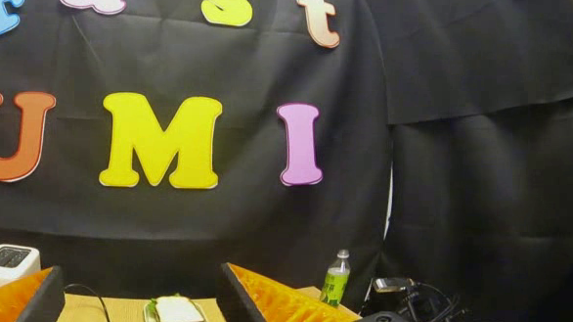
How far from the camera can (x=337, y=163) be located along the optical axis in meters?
1.08

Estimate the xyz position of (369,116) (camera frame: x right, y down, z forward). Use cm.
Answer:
(32.3, -17.3, 115.4)

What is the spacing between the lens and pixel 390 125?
1.22m

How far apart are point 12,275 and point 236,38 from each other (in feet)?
3.17

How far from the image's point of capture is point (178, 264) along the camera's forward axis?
2.673 feet

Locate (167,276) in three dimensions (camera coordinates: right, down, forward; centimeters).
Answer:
(-30.8, 38.5, 79.9)

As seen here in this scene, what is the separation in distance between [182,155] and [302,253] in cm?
53.5

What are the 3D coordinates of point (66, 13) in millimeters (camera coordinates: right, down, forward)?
(-607, -509, 652)

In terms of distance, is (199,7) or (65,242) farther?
(199,7)

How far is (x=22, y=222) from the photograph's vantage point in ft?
1.92

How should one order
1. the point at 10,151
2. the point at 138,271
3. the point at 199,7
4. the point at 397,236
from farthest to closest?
the point at 397,236, the point at 199,7, the point at 138,271, the point at 10,151

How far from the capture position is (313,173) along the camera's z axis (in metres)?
1.02

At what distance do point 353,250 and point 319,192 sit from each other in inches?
11.90

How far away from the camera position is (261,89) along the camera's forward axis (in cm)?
95.0

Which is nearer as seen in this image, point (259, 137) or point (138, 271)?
point (138, 271)

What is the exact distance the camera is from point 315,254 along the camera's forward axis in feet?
3.36

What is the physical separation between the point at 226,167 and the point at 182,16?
1.837 feet

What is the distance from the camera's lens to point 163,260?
2.599ft

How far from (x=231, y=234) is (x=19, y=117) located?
2.350 ft

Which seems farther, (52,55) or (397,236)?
(397,236)

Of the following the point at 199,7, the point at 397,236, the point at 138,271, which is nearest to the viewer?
the point at 138,271

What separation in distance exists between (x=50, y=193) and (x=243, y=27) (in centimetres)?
84.7

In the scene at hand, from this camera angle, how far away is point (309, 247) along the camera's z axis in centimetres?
101.4
